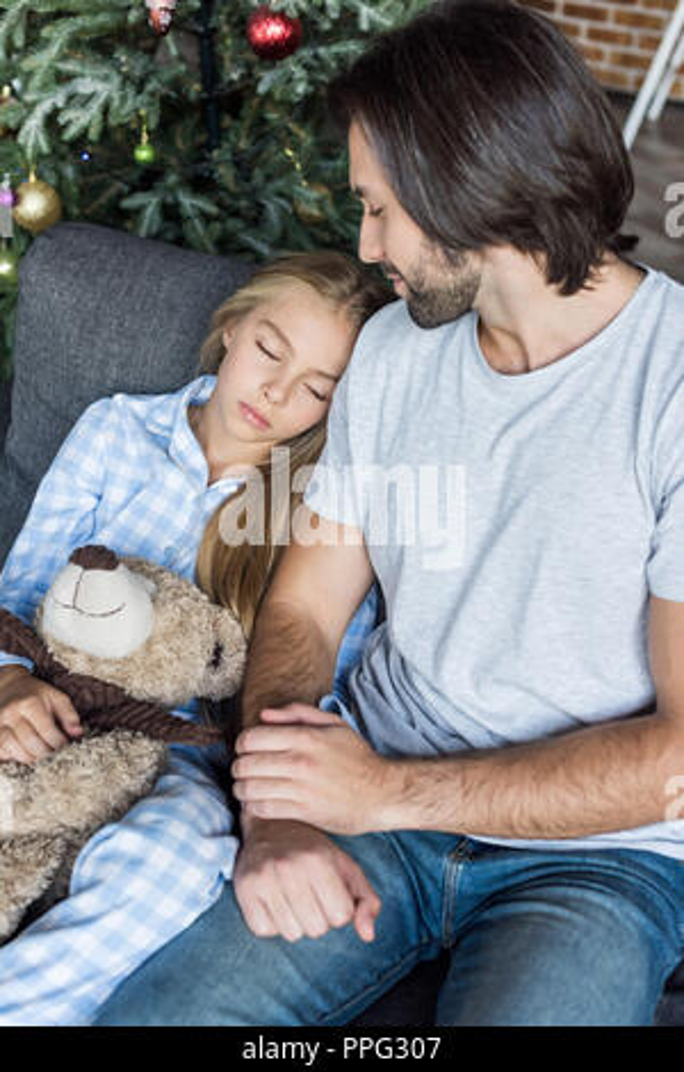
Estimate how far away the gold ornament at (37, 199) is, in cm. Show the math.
Opposite edges: (33, 172), (33, 234)
Actual span: about 11.8 cm
Apparent span = 234 - 172 = 62 px
Focal length: about 1090 px
Depth = focal length * actual span / apparent span = 1090 * 11.8 / 62 = 207.5 cm
